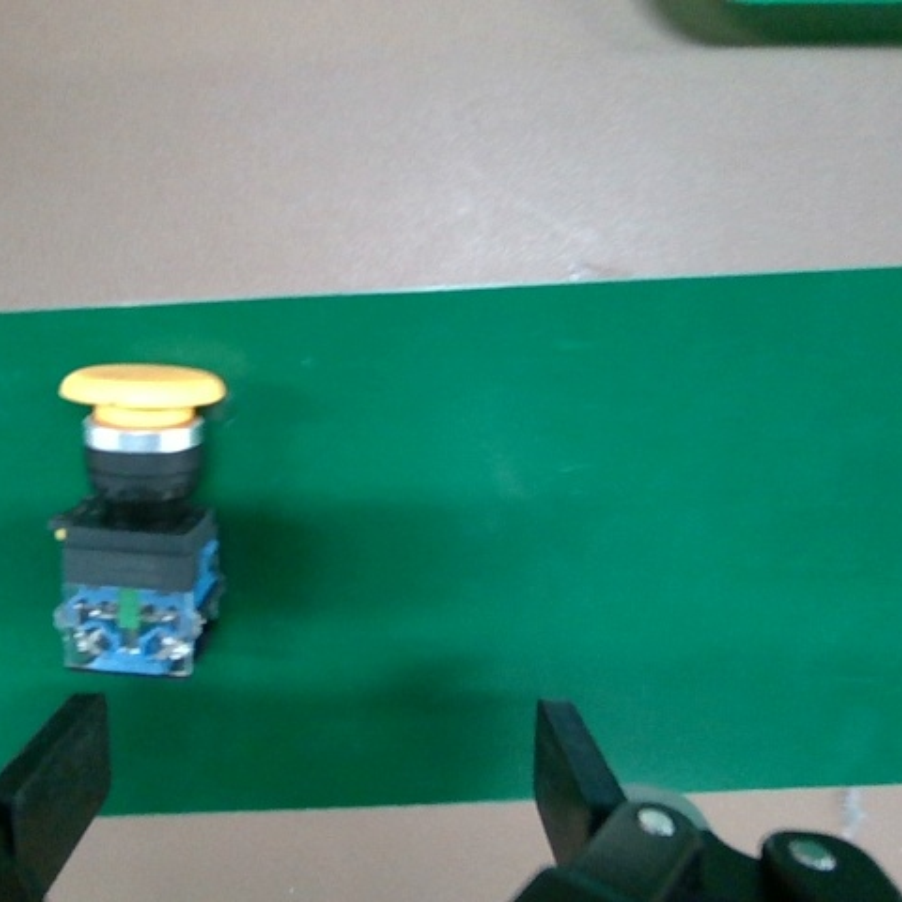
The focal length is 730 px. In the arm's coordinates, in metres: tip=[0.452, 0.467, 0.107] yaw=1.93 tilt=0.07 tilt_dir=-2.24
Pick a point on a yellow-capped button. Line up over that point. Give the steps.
Yellow-capped button: pixel (132, 395)
Going straight down, the gripper lands at: (343, 654)
Offset right in the image ≈ -0.049 m
Offset up in the image ≈ 0.074 m
Image right, in the arm's axes = (cos(yaw), sin(yaw)) = (cos(1.93), sin(1.93)) = (-0.352, 0.936)
Image up, in the arm's axes = (-sin(yaw), cos(yaw)) = (-0.936, -0.352)
Move = offset right × image right + offset up × image up = -0.049 × (-0.352, 0.936) + 0.074 × (-0.936, -0.352) = (-0.052, -0.072) m
New position = tip + move = (0.452, 0.467) + (-0.052, -0.072) = (0.400, 0.395) m
Distance to move = √((-0.052)² + (-0.072)²) = 0.089 m
Lined up to begin with (within 0.02 m)? 0.089 ≥ 0.02, so no
